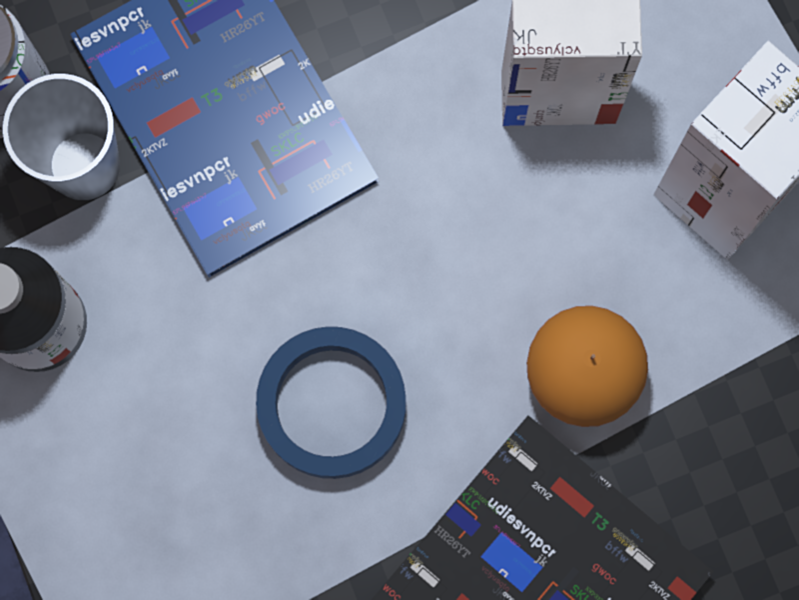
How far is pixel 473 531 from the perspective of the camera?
1345mm

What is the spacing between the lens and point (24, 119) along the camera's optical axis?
1.330 m

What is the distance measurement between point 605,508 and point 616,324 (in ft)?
0.423

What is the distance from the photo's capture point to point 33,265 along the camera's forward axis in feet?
4.197

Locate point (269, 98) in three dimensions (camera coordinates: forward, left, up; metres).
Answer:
(1.399, 0.092, 0.142)

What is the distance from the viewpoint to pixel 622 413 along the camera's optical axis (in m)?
1.327

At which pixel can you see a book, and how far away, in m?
(225, 119), 1.397 m

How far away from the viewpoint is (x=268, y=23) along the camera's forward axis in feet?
4.622

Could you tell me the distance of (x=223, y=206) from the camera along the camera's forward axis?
1386 millimetres

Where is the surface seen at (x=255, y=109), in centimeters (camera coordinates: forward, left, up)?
(139.8, 10.2, 13.4)

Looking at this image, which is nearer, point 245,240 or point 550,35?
point 550,35

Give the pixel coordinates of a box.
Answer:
(738, 154)

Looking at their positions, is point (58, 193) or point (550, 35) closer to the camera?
point (550, 35)

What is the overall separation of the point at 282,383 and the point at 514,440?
0.545 feet

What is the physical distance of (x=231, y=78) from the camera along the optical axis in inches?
55.20

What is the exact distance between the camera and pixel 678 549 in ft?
4.401

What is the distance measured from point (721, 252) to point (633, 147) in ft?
0.319

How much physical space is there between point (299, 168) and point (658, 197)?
9.98 inches
